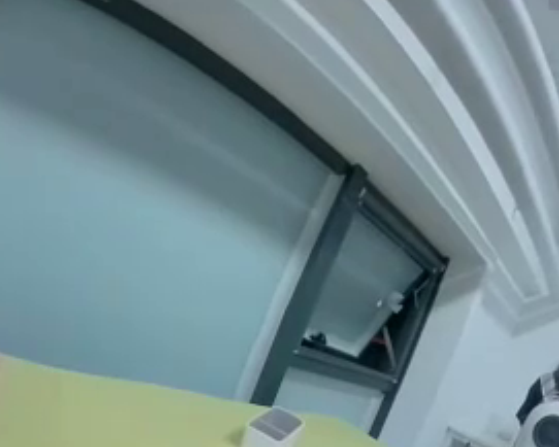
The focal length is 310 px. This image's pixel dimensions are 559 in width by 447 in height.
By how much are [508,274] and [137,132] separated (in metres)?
2.282

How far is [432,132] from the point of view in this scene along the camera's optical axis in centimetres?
129.4

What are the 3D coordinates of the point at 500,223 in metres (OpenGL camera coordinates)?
(1.218, 0.076, -1.534)

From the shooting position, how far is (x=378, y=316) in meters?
1.848

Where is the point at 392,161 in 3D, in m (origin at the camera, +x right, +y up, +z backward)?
(0.456, 0.273, -1.288)

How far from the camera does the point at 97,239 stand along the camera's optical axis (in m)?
1.032

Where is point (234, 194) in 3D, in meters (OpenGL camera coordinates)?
(-0.174, 0.113, -1.270)

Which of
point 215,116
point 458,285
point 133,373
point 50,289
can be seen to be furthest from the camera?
point 458,285

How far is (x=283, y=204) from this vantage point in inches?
54.14

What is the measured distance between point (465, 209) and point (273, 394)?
4.368ft

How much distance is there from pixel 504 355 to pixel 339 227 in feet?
6.105

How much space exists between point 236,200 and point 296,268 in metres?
0.379

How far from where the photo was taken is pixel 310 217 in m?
1.434

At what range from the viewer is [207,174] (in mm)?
1221

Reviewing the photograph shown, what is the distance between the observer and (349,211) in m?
1.412

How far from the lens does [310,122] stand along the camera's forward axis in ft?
4.384

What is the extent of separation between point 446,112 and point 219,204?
0.949 meters

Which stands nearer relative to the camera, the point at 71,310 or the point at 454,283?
the point at 71,310

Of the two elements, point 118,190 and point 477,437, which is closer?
point 118,190

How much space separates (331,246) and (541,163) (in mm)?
1165

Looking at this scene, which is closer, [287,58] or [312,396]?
[287,58]

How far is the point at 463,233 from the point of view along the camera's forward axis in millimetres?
1478

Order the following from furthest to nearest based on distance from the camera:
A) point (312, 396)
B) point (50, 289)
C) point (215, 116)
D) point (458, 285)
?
point (458, 285) > point (312, 396) > point (215, 116) > point (50, 289)
